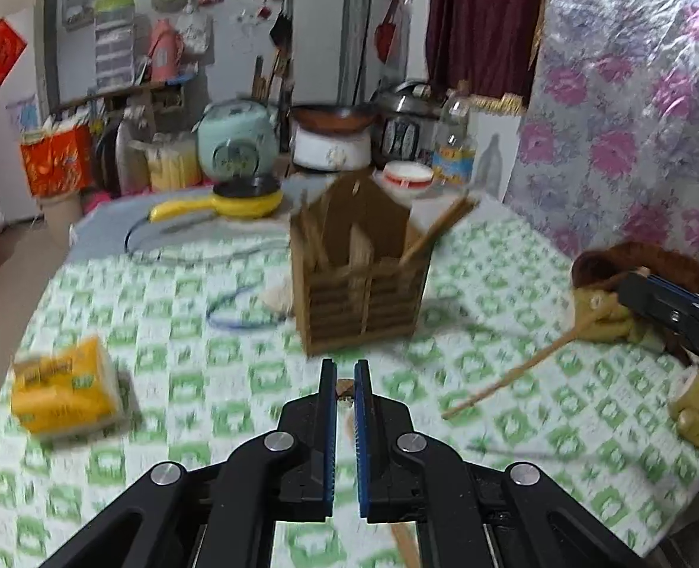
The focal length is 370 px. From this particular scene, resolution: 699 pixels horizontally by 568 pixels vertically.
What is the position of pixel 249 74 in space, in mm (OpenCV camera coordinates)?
(-661, -1385, 2057)

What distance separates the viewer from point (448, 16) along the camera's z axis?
0.93 m

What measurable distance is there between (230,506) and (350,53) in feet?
7.90

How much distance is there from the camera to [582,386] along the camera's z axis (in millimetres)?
387

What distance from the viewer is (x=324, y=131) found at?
2.955 feet

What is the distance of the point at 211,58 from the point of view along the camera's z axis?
1.90 metres

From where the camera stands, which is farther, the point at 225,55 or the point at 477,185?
the point at 225,55

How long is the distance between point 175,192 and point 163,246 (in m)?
0.29

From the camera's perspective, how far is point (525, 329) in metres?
0.47

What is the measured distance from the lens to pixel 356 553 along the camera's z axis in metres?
0.24

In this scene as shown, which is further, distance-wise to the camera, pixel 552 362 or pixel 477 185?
pixel 477 185

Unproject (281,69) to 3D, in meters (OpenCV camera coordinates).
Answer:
(-0.434, -1.381, 2.029)

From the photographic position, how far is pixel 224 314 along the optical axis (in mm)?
464

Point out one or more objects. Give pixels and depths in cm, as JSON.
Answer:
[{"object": "yellow pan", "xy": [237, 202], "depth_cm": 68.2}, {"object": "yellow tissue pack", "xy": [68, 388], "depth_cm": 26.8}, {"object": "wooden utensil holder", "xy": [358, 270], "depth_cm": 37.6}, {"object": "table", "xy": [201, 368], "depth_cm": 38.8}]

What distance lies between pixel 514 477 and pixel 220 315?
44.7 cm

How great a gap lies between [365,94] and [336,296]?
2283 mm

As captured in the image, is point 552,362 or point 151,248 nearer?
point 552,362

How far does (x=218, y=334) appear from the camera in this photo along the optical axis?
0.43 m
